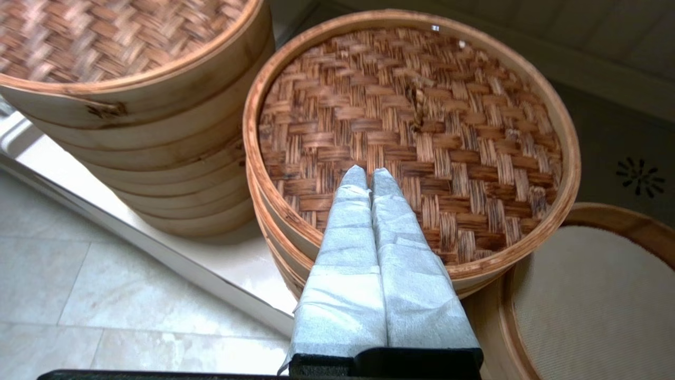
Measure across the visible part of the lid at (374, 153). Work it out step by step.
Real size ≈ 26.1 cm
Endpoints: (246, 153), (580, 155)
Apparent size = sqrt((580 - 246)^2 + (155 - 153)^2) = 334 px
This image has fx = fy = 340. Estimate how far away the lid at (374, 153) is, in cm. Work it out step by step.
Depth = focal length * real size / apparent size = 340 * 26.1 / 334 = 26.6 cm
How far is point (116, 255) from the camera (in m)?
1.534
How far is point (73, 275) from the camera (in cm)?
149.5
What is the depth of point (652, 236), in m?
0.403
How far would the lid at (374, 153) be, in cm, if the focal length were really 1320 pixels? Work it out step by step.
Depth = focal length * real size / apparent size = 1320 * 26.1 / 334 = 103.1 cm
